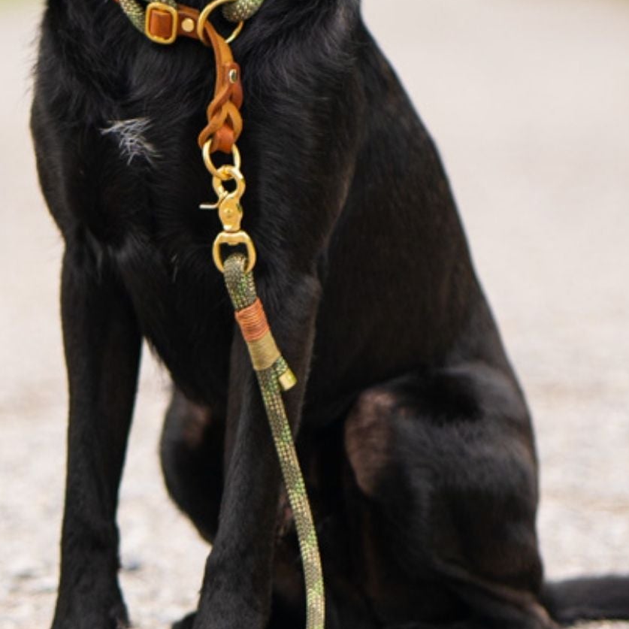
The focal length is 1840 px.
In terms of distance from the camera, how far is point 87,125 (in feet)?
9.33

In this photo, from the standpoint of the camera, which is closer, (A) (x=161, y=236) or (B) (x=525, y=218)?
(A) (x=161, y=236)

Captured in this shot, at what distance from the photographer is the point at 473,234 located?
7730 millimetres

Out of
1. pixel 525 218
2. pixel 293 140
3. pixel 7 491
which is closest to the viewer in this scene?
pixel 293 140

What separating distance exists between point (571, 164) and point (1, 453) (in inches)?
217

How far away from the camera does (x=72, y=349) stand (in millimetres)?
3005

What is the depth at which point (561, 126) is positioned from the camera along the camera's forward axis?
11.0 m

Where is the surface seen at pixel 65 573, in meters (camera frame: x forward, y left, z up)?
(3.02, 0.41, -0.42)

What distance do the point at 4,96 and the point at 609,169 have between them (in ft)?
15.5

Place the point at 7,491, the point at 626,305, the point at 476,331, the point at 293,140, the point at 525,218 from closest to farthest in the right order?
the point at 293,140 < the point at 476,331 < the point at 7,491 < the point at 626,305 < the point at 525,218

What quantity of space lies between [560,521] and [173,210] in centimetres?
173

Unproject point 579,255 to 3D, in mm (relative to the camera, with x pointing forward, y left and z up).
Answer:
(7318, -1040, 233)

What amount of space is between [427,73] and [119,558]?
10.9 meters

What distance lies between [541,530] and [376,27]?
46.8 ft

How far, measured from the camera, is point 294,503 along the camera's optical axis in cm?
286

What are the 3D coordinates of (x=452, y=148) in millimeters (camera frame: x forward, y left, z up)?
(10149, -757, 915)

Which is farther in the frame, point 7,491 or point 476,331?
point 7,491

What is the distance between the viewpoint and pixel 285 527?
317cm

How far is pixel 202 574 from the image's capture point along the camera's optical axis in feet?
11.1

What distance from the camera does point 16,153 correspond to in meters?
9.90

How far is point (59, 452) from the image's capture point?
4.68m

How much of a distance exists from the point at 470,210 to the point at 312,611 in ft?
18.4
